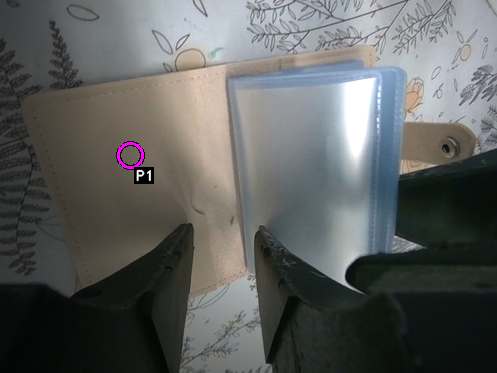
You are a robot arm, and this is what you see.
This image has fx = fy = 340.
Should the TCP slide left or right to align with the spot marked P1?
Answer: left
